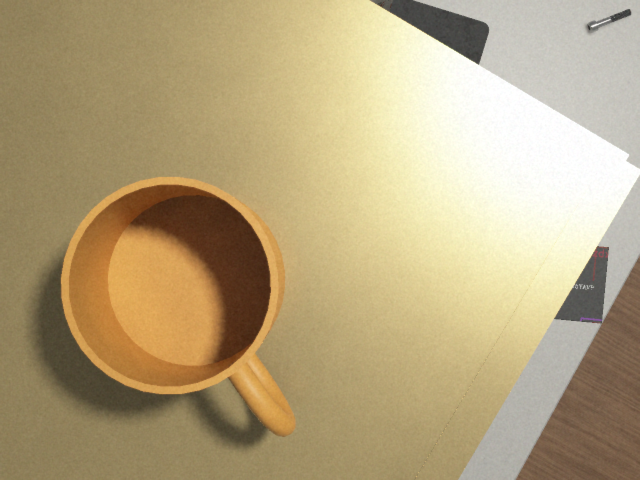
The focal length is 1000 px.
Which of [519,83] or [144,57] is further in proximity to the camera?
[519,83]

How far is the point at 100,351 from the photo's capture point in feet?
1.327

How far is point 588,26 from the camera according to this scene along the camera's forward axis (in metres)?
1.128

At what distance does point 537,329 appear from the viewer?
0.472 m

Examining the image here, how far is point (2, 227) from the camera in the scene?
1.553 ft

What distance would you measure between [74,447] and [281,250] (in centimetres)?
13.4

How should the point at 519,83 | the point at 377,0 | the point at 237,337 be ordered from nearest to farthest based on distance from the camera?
the point at 237,337 → the point at 377,0 → the point at 519,83

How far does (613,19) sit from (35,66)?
0.813 m

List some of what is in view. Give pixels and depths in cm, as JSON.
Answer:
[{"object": "bolt", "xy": [607, 20], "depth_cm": 112.2}]

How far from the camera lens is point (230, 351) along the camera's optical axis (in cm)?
46.9

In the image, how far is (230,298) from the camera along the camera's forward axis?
1.539 ft

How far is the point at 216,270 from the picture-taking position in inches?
18.47

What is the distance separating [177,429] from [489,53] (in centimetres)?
76.8

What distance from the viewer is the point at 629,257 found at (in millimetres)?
1128

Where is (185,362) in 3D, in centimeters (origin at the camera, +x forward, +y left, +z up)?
(46.9, 6.3, -5.7)

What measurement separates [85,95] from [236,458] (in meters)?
0.185

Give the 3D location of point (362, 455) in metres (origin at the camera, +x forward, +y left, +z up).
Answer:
(0.472, -0.020, -0.101)

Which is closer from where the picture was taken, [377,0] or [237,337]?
[237,337]
